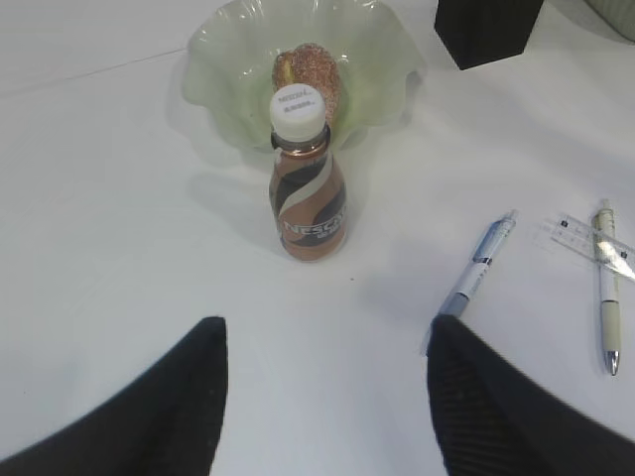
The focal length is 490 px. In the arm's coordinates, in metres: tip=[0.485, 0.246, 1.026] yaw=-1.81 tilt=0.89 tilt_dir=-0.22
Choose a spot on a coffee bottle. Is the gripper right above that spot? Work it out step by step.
Coffee bottle: pixel (306, 178)
Spot straight below the gripper: (331, 449)
Error right in the image ≈ -0.015 m
Error up in the image ≈ 0.147 m
Image right, in the arm's axes = (cos(yaw), sin(yaw)) = (cos(-1.81), sin(-1.81)) = (-0.237, -0.972)
Image up, in the arm's axes = (-sin(yaw), cos(yaw)) = (0.972, -0.237)
Move = error right × image right + error up × image up = -0.015 × (-0.237, -0.972) + 0.147 × (0.972, -0.237) = (0.146, -0.020) m
New position = tip + move = (0.485, 0.246) + (0.146, -0.020) = (0.631, 0.226) m
Length of the move = √(0.146² + (-0.020)²) = 0.147 m
Lined up (within 0.02 m)? 0.147 ≥ 0.02, so no
